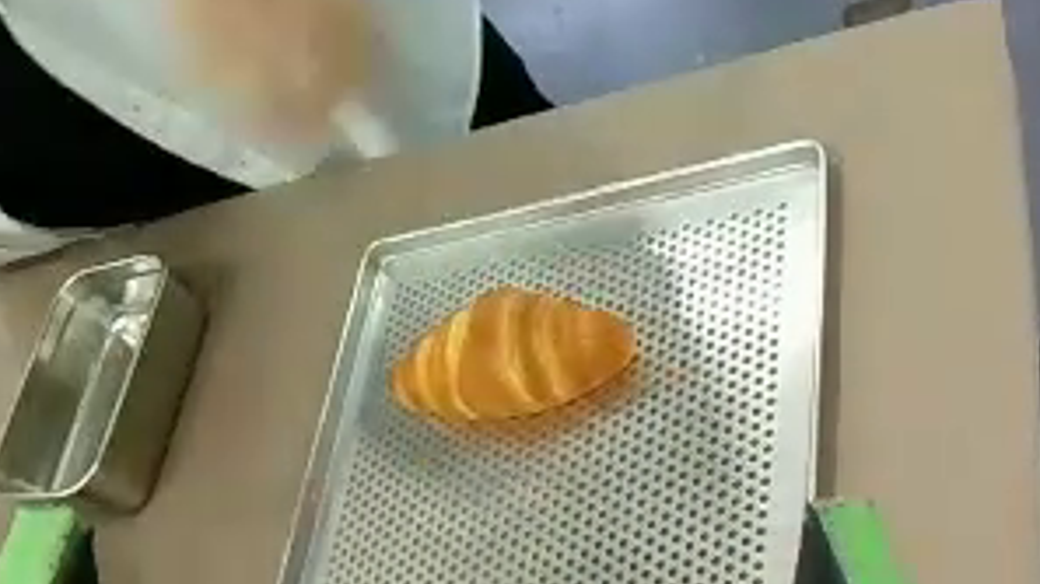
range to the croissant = 63 centimetres
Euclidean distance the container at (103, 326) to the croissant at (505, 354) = 40 centimetres
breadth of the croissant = 7 centimetres
